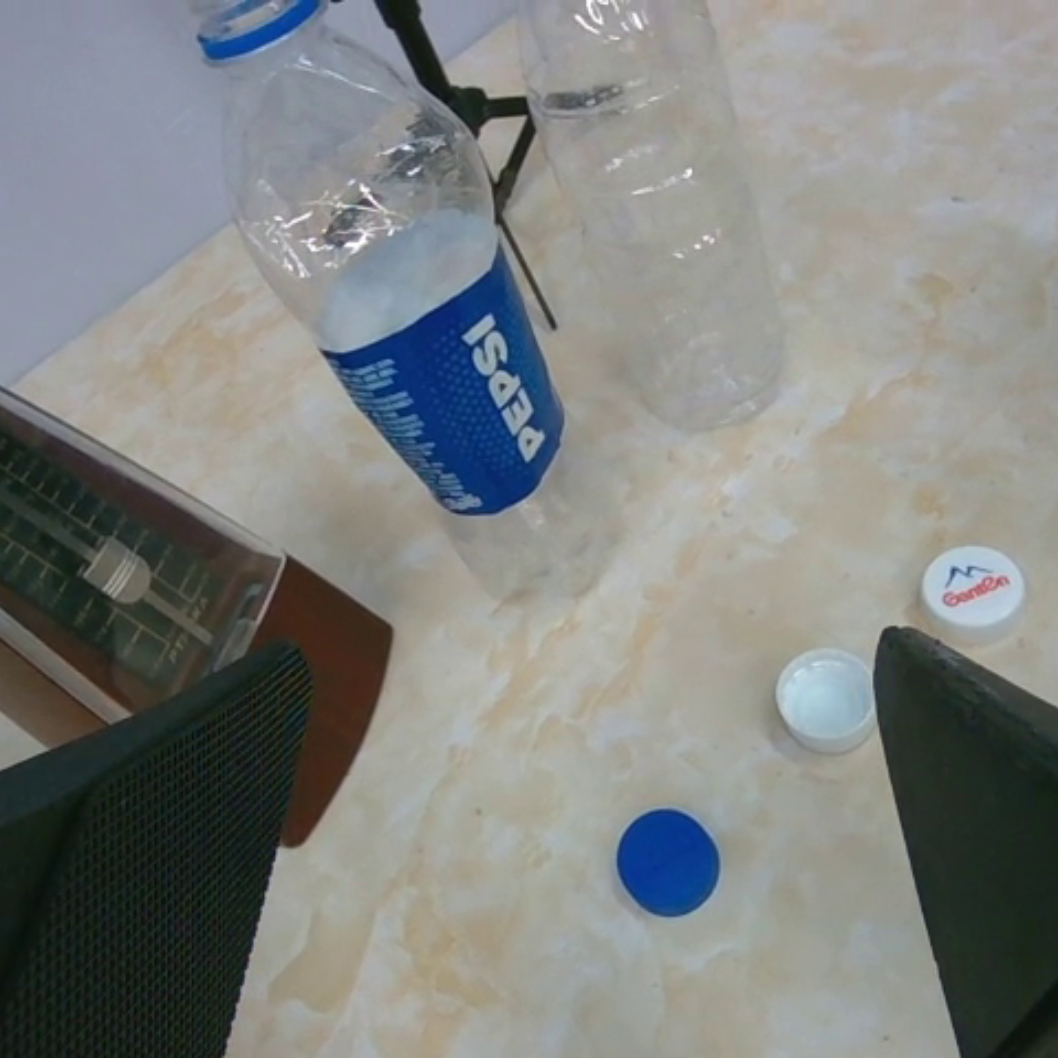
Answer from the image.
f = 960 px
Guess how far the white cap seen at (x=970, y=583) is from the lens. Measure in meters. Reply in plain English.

In this image, the depth of the white cap seen at (x=970, y=583) is roughly 0.306 m.

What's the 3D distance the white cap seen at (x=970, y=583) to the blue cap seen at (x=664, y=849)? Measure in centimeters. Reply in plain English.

Measured point to point, the white cap seen at (x=970, y=583) and the blue cap seen at (x=664, y=849) are 12.9 cm apart.

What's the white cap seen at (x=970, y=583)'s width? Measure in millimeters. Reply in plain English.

The white cap seen at (x=970, y=583) is approximately 31 mm in width.

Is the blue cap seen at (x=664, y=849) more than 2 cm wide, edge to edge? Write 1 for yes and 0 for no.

1

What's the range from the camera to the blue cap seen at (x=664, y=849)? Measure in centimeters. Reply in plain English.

In camera coordinates, the blue cap seen at (x=664, y=849) has a depth of 28.9 cm.

